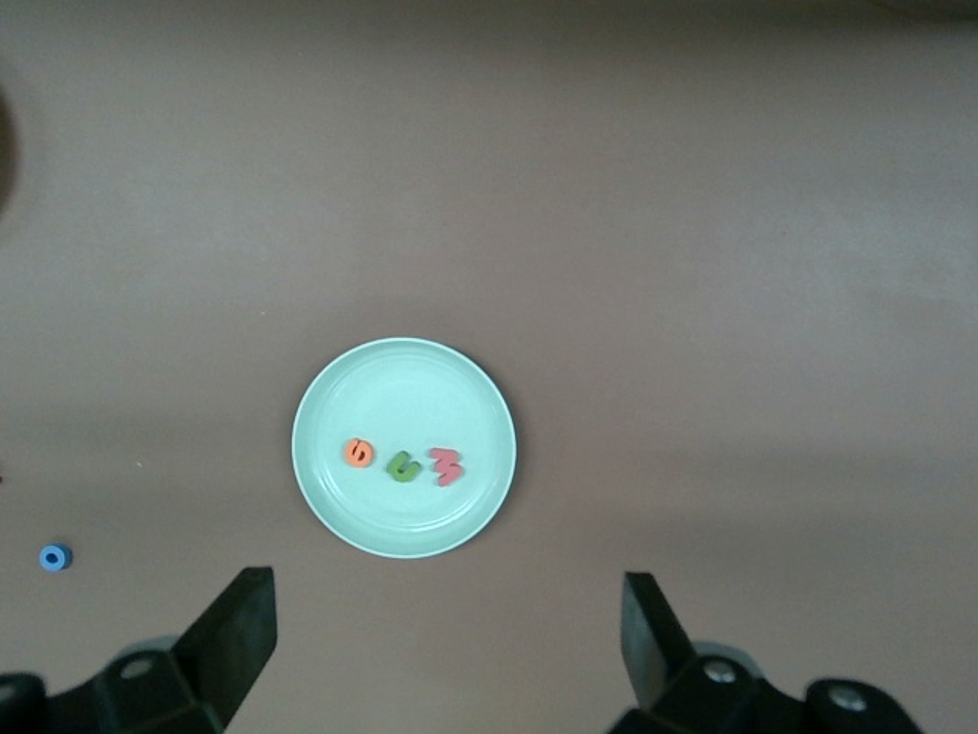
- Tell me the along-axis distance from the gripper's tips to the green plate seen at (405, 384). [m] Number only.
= 0.37
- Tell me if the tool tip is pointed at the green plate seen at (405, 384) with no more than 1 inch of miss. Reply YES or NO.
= NO
